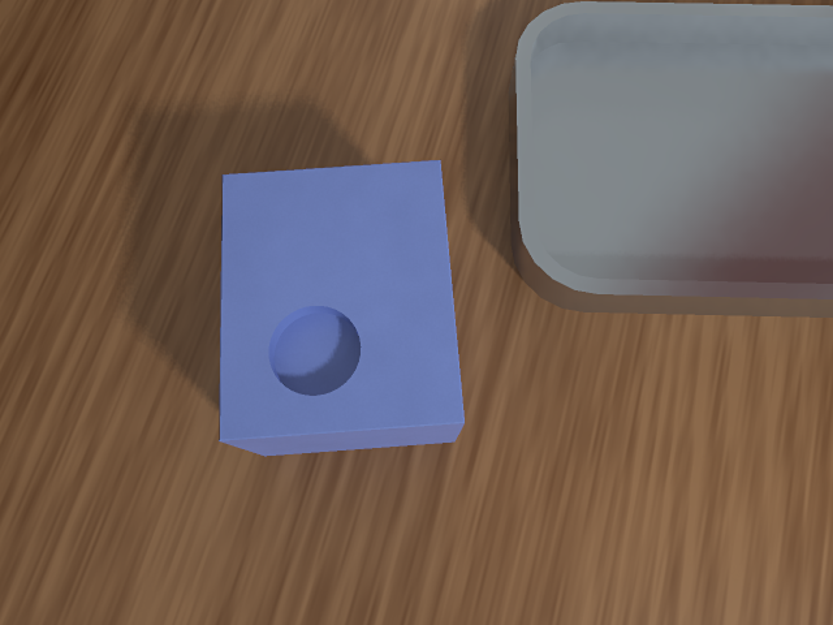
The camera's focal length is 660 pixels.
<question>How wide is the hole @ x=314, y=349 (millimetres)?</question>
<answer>33 mm</answer>
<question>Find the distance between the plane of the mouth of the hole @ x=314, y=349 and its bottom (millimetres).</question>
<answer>9 mm</answer>
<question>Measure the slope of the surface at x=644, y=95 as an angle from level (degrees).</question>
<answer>0 degrees</answer>
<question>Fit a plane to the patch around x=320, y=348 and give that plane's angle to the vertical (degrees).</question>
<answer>90 degrees</answer>
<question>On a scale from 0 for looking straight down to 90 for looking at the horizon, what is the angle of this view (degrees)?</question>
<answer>16 degrees</answer>
